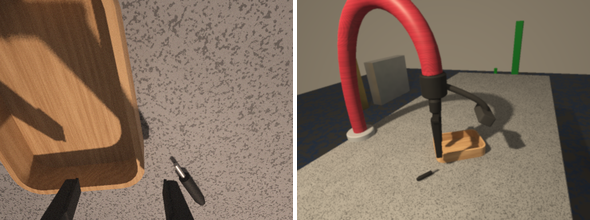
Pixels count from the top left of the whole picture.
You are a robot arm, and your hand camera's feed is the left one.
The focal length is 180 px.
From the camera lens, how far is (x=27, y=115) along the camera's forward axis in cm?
13.5

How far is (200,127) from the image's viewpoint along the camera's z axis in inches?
5.83

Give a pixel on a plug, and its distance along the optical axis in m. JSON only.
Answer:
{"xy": [190, 185], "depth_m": 0.164}

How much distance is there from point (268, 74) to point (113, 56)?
0.103m

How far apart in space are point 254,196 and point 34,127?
21.3cm

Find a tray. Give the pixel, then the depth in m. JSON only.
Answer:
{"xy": [46, 77], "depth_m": 0.122}

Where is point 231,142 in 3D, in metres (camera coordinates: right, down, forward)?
(0.069, 0.027, 0.155)

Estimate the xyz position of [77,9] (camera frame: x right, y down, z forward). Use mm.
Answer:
(-40, -58, 105)

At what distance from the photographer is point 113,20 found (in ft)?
0.282

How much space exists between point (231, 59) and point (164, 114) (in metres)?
0.057

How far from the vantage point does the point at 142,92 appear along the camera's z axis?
133 millimetres

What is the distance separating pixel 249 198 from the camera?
7.40 inches

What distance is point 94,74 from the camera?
12.2 cm

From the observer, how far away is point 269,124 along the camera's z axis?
0.149 meters

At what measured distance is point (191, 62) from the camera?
125 millimetres
